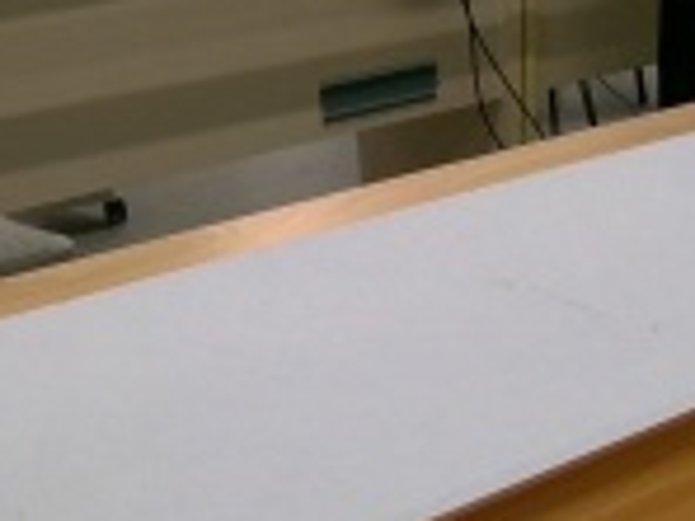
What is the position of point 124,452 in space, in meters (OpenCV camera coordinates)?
(-0.068, 0.059, 0.306)

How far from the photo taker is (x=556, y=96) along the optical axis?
1.737 metres

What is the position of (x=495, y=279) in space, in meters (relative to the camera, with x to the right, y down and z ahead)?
(0.058, 0.008, 0.404)

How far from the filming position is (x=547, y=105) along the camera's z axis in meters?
1.737

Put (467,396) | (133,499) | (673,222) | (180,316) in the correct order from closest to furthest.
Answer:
(133,499)
(467,396)
(180,316)
(673,222)

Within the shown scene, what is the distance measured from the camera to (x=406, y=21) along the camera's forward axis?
158.6cm

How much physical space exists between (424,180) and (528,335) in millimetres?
224

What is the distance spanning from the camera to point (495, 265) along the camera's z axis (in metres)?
0.416

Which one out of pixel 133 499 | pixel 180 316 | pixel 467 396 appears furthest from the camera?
pixel 180 316

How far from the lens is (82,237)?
6.719 feet

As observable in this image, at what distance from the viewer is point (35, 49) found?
134.9 cm

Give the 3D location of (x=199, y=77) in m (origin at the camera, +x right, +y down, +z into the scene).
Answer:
(-0.208, -0.253, 1.471)

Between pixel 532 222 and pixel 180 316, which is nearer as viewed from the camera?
pixel 180 316

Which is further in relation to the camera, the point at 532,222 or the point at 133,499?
the point at 532,222

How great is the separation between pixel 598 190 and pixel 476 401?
0.659 ft

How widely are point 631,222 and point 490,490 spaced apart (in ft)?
0.669

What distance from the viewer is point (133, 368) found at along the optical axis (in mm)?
357

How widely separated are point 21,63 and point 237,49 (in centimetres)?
30.0

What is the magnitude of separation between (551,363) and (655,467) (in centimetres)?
7.2

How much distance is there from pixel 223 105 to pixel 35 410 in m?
1.204

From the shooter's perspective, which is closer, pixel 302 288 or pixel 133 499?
pixel 133 499

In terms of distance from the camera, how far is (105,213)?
2165 millimetres

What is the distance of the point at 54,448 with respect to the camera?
31.1 centimetres
